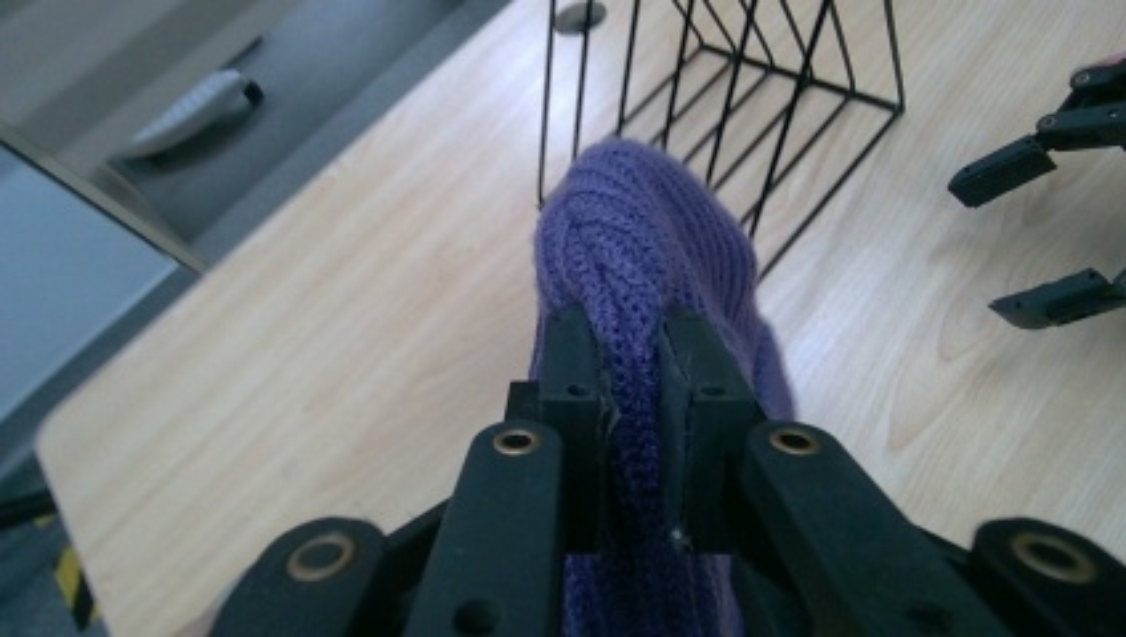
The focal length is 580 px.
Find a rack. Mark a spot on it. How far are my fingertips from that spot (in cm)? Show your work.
Where the fingertips would meet: pixel (612, 357), depth ≈ 11.4 cm
Rack: pixel (713, 78), depth ≈ 42.9 cm
Forward = object depth - fingertip depth = 42.9 - 11.4 = 31.5 cm
Right of the fingertips ≈ 10.2 cm
Down from the fingertips ≈ -18.7 cm
Total distance = √(forward² + right² + down²) = √(31.5² + 10.2² + (-18.7)²) = 38.0 cm
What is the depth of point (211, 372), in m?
0.421
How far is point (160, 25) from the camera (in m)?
1.109
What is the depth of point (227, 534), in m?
0.351
